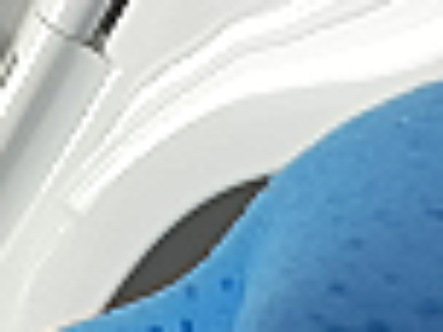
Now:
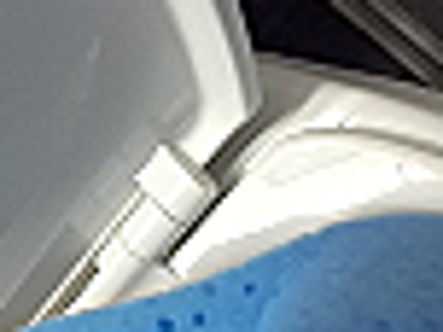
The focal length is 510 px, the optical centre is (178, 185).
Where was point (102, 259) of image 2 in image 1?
[19, 46]
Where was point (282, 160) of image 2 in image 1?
out of view
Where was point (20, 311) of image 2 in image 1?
out of view
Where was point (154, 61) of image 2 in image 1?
out of view
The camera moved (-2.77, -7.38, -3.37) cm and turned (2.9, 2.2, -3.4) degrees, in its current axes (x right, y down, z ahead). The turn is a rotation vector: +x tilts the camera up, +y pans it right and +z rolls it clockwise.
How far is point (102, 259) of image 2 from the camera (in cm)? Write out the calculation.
Match in image 1: (19, 46)
Lens distortion: small
Corrected for the turn = (19, 46) rotated by (-2.9, -2.2, 3.4) degrees = (7, 62)
Shift in y = 62 - 259 = -197 px
Pixels from centre = 62 - 185 = -123 px
Depth = (focal length * move down - pixels from centre * move ahead) / shift = (510 * (-7.38) - (-123) * (-3.37)) / (-197) = (-3763.8 - 414.51) / (-197) = -4178.31 / (-197) = 21.2 cm
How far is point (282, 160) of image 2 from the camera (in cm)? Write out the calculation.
Match in image 1: out of view, so can't triangulate
Estimated depth ~ 19.4 cm
